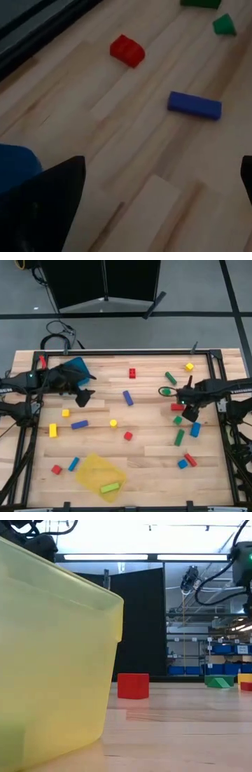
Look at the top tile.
Give the lateral move that would center the gripper on the blue bar at (194,105). Answer in centimeters. Number only. Positive means left. -5.8
